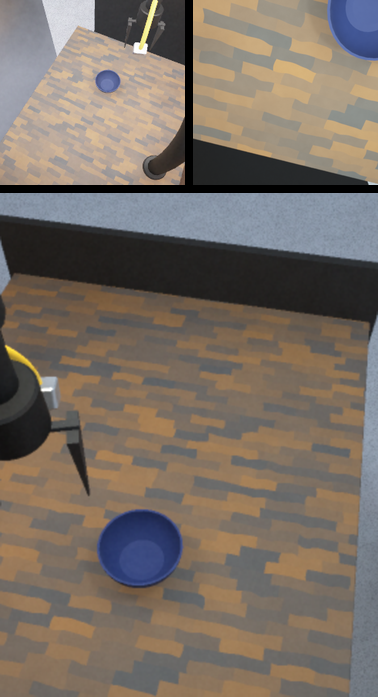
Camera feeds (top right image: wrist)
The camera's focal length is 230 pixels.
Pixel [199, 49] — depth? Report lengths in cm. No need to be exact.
Looks like 33 cm.
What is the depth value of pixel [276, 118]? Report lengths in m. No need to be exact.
0.36 m from the camera.
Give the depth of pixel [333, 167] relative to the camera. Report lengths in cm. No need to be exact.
39 cm from the camera.
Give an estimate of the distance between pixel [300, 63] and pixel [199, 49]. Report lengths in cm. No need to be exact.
About 14 cm apart.
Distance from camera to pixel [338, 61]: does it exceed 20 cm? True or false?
True
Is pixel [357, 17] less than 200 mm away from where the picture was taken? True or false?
False
